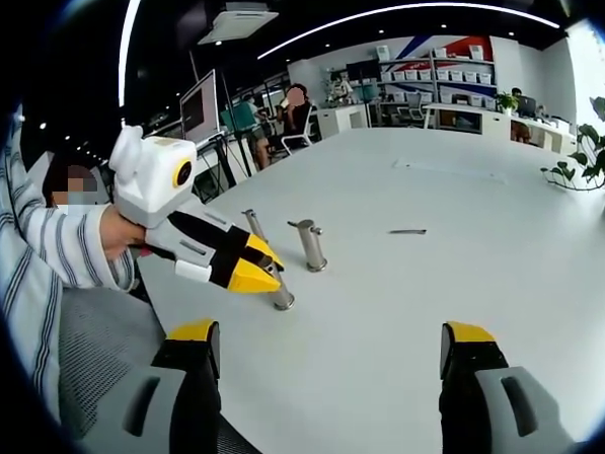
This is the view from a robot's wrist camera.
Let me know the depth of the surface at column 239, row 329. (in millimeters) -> approximately 214 mm
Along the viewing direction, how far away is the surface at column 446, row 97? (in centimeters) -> approximately 330.1 cm
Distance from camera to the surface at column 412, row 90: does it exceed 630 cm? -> no
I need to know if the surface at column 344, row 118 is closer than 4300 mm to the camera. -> yes
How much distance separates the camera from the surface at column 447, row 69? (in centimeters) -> approximately 289.8 cm
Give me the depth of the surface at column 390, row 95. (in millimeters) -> approximately 4169 mm
